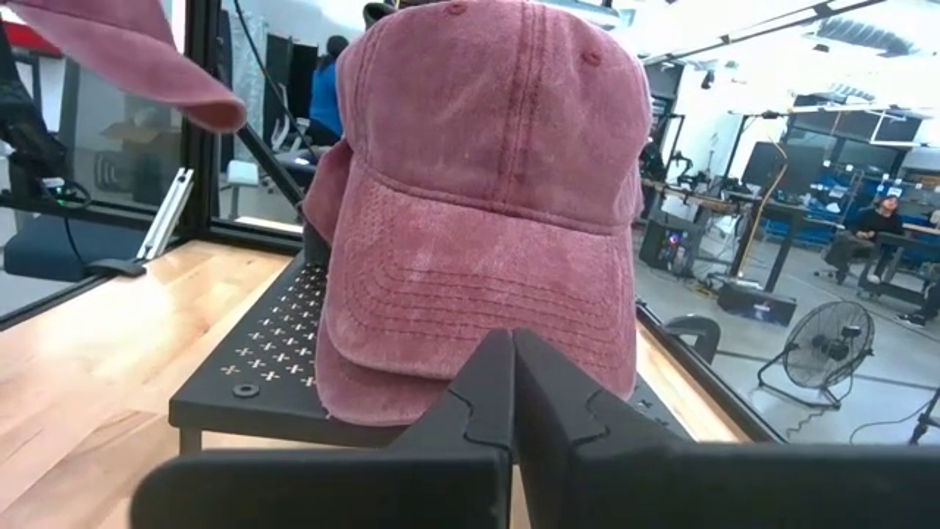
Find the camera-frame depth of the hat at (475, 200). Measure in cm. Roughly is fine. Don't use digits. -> eighteen centimetres
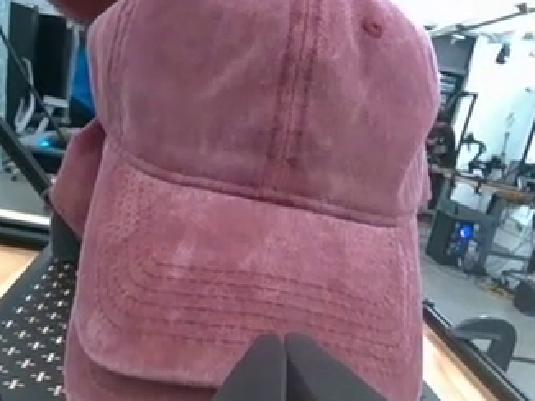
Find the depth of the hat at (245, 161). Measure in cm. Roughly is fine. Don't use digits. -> fifteen centimetres
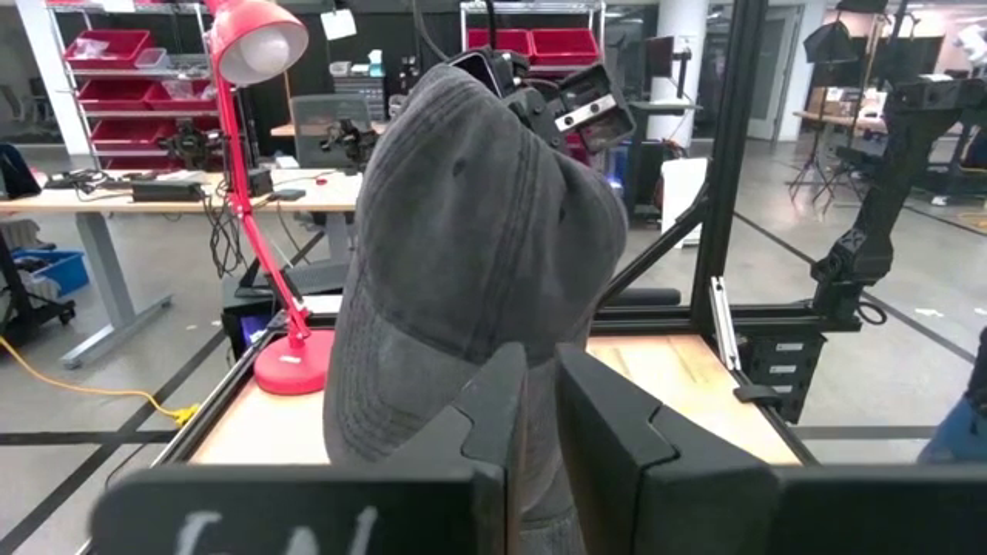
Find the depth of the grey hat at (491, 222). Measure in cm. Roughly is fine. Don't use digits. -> twenty-one centimetres
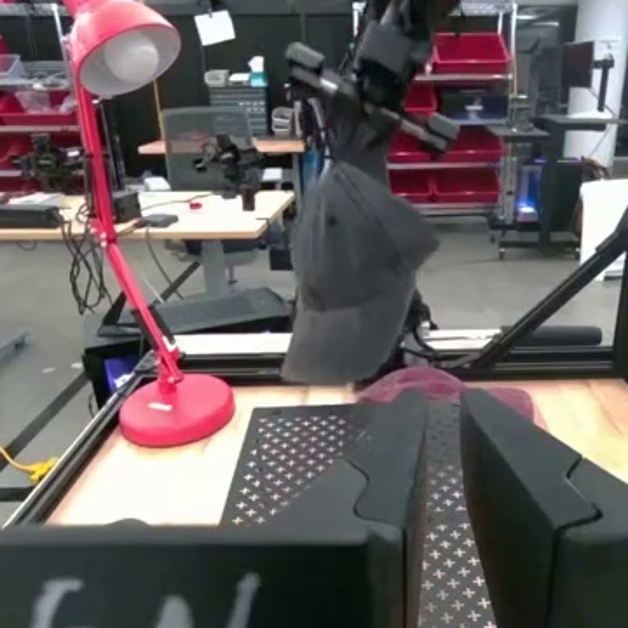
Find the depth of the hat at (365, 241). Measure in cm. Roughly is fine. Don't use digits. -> fifty-three centimetres
